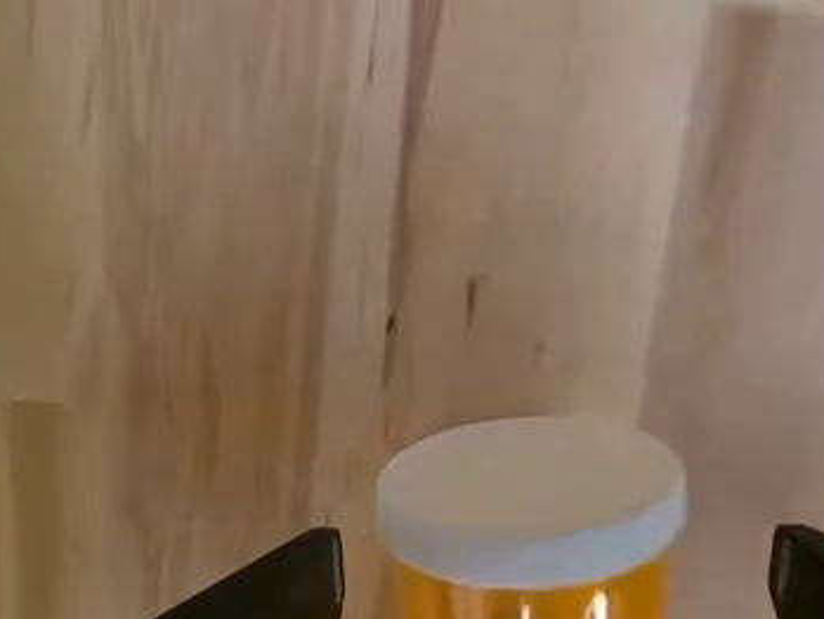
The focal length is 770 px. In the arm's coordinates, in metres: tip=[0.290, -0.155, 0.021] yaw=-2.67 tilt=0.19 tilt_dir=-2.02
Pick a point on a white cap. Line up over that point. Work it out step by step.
White cap: pixel (532, 492)
Spot straight below the gripper: (569, 552)
Gap right in the picture: about -0.005 m
Gap up in the picture: about 0.008 m
Picture right, in the arm's axes = (cos(yaw), sin(yaw)) = (cos(-2.67), sin(-2.67)) = (-0.891, -0.454)
Picture up, in the arm's axes = (-sin(yaw), cos(yaw)) = (0.454, -0.891)
Move = gap right * picture right + gap up * picture up = -0.005 * (-0.891, -0.454) + 0.008 * (0.454, -0.891) = (0.008, -0.005) m
Target = tip + move = (0.290, -0.155) + (0.008, -0.005) = (0.298, -0.160) m
Length of the move = sqrt(0.008^2 + (-0.005)^2) = 0.009 m
Already lined up (within 0.02 m)? 0.009 < 0.02, so yes
